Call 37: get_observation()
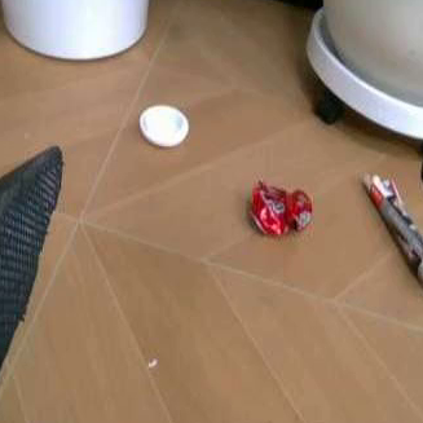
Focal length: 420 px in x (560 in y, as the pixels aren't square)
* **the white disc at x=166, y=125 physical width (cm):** 10
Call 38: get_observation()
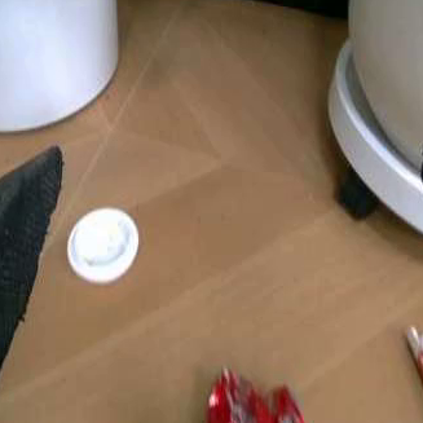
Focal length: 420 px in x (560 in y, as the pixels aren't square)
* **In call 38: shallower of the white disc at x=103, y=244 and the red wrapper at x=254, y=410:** red wrapper
